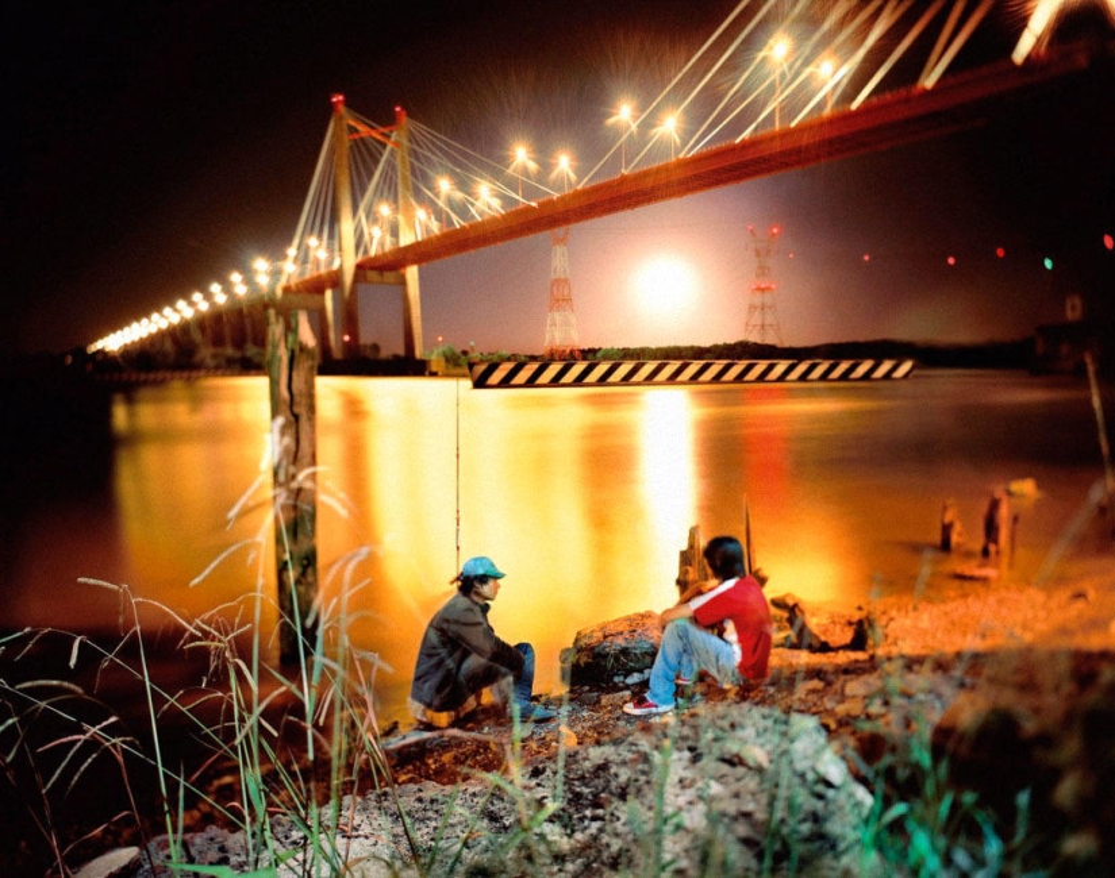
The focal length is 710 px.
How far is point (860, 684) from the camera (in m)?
2.260
